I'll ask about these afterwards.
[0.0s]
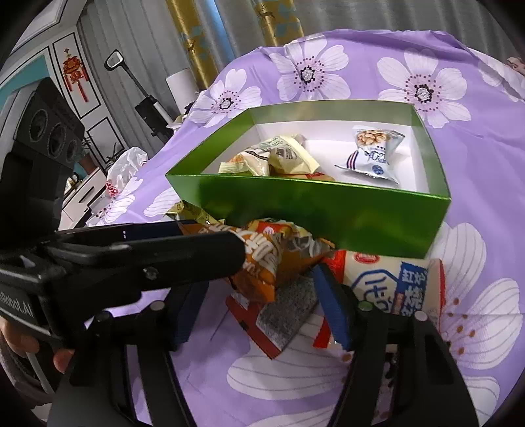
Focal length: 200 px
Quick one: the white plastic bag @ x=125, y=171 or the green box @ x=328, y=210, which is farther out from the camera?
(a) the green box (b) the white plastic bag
(b) the white plastic bag

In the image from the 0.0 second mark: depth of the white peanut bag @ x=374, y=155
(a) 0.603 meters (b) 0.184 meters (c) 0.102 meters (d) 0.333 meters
(b) 0.184 meters

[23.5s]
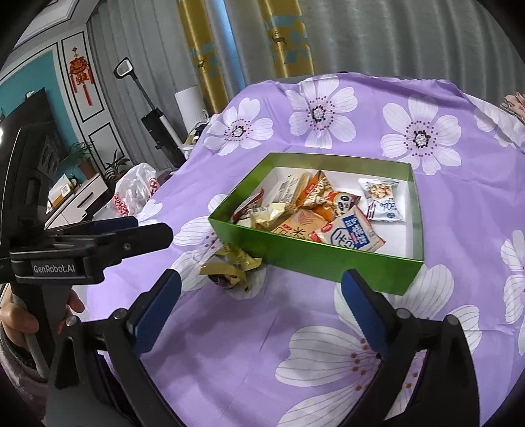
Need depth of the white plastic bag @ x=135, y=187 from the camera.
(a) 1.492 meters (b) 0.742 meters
(b) 0.742 meters

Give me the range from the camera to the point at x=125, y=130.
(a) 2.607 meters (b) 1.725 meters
(b) 1.725 meters

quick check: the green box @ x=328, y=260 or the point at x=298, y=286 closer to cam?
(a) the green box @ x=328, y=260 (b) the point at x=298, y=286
(a) the green box @ x=328, y=260

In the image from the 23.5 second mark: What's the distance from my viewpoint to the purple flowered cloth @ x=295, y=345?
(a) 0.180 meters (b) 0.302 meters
(a) 0.180 meters

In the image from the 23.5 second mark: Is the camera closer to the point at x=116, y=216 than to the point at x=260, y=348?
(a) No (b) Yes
(a) No

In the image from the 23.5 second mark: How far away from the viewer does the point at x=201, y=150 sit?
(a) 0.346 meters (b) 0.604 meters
(b) 0.604 meters

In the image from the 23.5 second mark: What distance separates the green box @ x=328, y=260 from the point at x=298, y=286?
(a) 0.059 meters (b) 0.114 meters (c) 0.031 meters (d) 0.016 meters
(a) 0.059 meters

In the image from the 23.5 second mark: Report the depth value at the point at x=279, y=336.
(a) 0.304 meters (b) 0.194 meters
(b) 0.194 meters

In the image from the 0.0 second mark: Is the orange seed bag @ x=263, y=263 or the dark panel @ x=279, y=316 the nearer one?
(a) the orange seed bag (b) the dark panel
(a) the orange seed bag

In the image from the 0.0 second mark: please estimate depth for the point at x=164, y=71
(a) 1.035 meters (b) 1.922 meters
(a) 1.035 meters

